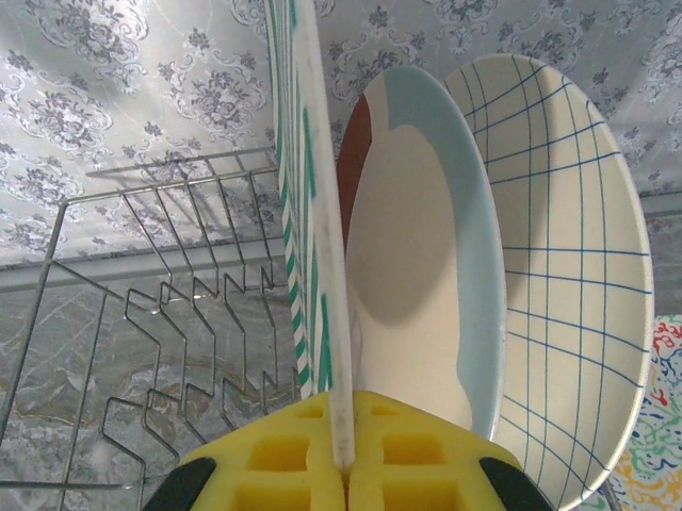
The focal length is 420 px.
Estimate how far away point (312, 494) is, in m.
0.056
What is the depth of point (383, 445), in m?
0.070
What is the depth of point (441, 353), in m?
0.170
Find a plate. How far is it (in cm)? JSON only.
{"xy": [567, 202], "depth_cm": 17.6}
